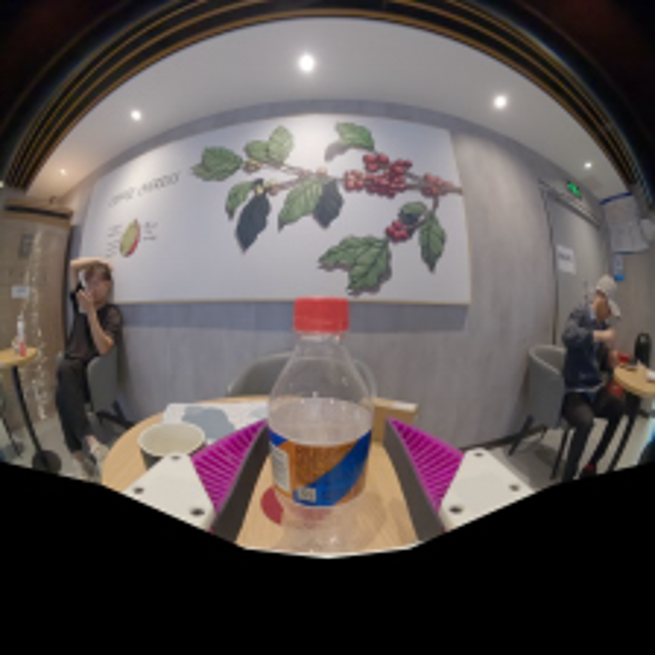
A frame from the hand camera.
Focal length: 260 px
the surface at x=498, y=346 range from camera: 1.3 metres.
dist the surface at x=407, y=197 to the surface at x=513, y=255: 0.8 metres.
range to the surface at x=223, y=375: 1.4 metres.
